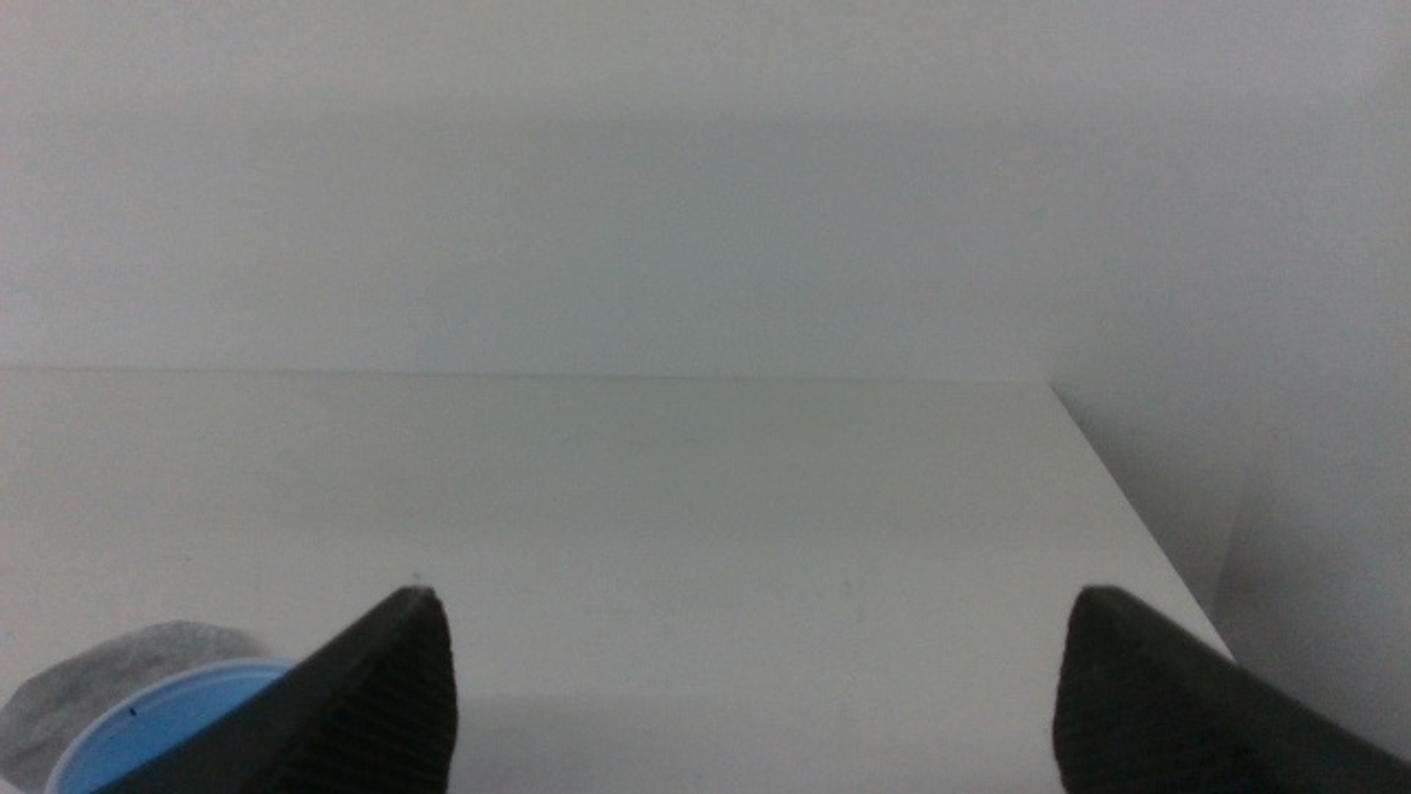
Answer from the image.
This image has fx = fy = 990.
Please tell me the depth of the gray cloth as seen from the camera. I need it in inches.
14.9
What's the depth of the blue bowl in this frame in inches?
10.8
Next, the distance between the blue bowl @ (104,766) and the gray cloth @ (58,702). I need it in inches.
5.2
